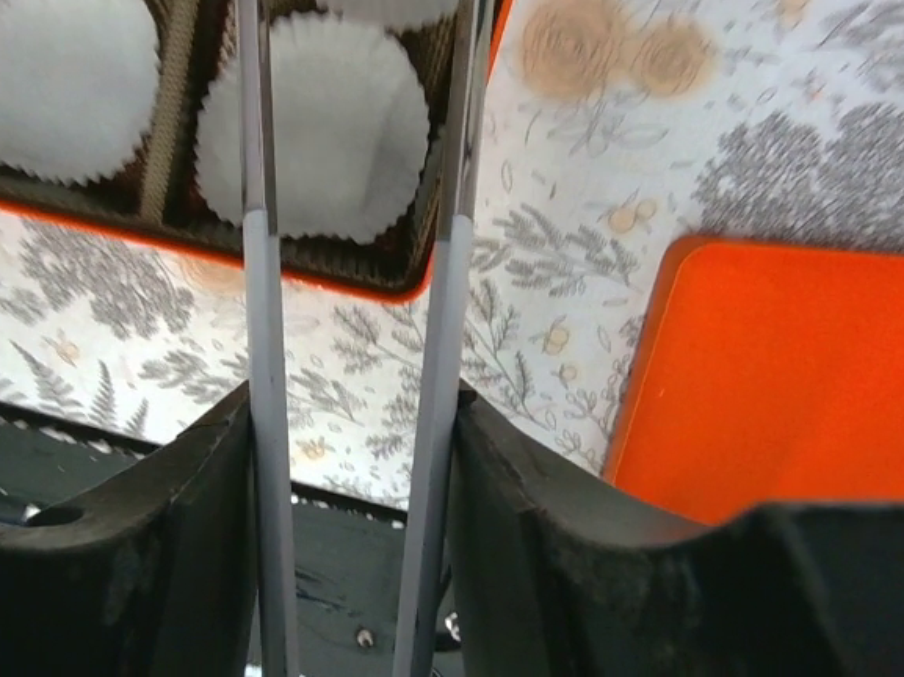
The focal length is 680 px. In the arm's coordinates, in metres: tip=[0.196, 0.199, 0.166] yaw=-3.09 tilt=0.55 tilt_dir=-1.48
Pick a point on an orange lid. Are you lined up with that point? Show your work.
Orange lid: at (824, 378)
Where the gripper would land: (367, 245)
Offset right in the picture ≈ 0.218 m
Offset up in the picture ≈ -0.072 m
Picture right, in the arm's axes = (cos(yaw), sin(yaw)) = (cos(-3.09), sin(-3.09)) = (-0.999, -0.052)
Picture up, in the arm's axes = (-sin(yaw), cos(yaw)) = (0.052, -0.999)
Move = offset right * picture right + offset up * picture up = 0.218 * (-0.999, -0.052) + (-0.072) * (0.052, -0.999) = (-0.222, 0.061) m
New position = tip + move = (0.196, 0.199) + (-0.222, 0.061) = (-0.026, 0.260) m
Length of the move = sqrt((-0.222)^2 + 0.061^2) = 0.230 m
Lined up (within 0.02 m)? 0.230 >= 0.02, so no
